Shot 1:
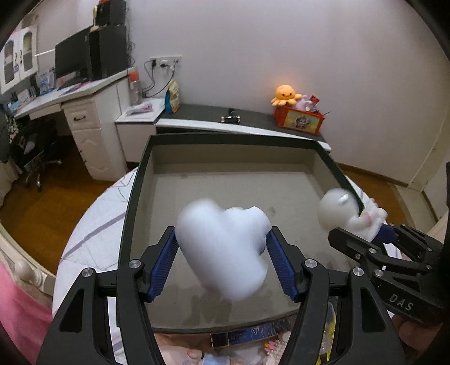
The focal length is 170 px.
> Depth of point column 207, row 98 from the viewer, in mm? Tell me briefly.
Looks like 1187mm.
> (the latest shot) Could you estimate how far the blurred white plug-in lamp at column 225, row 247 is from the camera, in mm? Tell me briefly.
82mm.
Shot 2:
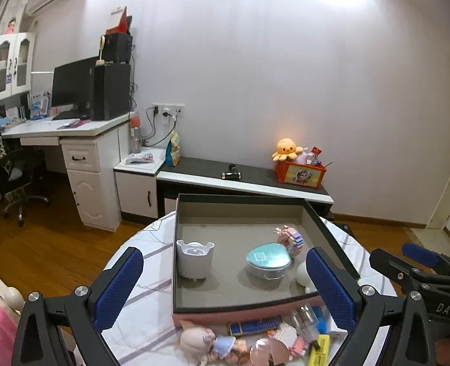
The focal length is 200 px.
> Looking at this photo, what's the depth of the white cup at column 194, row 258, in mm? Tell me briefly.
Close to 257mm.
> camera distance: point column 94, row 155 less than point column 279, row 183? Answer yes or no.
yes
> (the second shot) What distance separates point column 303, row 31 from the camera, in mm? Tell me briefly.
1013mm, roughly.
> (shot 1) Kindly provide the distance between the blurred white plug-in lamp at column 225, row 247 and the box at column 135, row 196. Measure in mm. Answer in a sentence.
My estimate is 125mm.
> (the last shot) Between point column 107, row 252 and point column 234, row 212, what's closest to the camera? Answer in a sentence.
Point column 234, row 212 is nearer the lens.
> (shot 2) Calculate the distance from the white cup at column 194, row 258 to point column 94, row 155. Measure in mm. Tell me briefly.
Estimated: 993mm.
